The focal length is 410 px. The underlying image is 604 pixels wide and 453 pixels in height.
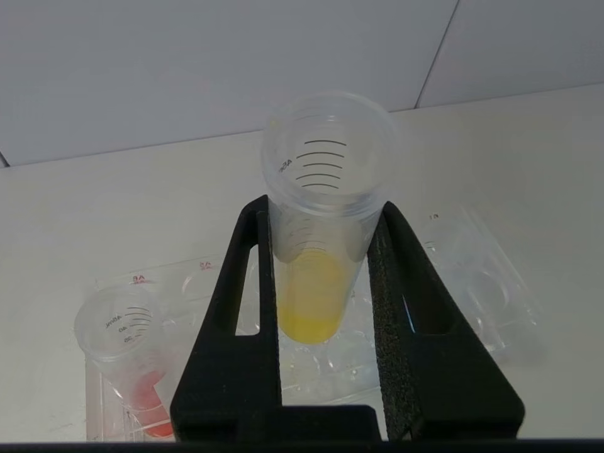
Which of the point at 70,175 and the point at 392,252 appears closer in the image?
the point at 392,252

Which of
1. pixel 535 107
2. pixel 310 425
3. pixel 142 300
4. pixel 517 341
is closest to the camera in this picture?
pixel 310 425

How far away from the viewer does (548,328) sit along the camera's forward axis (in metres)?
0.32

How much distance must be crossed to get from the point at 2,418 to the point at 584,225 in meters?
0.48

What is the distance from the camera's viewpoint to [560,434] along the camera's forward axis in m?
0.27

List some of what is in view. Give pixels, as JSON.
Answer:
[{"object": "yellow tube", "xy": [316, 255]}]

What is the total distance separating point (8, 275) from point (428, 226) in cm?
33.7

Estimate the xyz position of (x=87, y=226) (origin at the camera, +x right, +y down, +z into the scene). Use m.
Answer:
(-0.174, 0.000, 0.321)

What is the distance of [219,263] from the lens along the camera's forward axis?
0.31m

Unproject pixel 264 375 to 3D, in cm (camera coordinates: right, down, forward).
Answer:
(-0.7, 2.6, 7.2)

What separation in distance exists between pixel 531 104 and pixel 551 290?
0.25 m

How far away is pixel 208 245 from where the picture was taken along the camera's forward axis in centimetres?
32.5

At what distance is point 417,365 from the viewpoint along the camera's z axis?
7.3 centimetres

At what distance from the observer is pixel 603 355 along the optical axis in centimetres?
30.9

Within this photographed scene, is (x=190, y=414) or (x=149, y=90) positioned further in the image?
(x=149, y=90)

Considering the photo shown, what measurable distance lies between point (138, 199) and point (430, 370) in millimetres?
320

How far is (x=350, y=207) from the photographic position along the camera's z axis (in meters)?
0.10

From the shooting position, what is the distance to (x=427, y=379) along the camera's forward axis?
0.07 meters
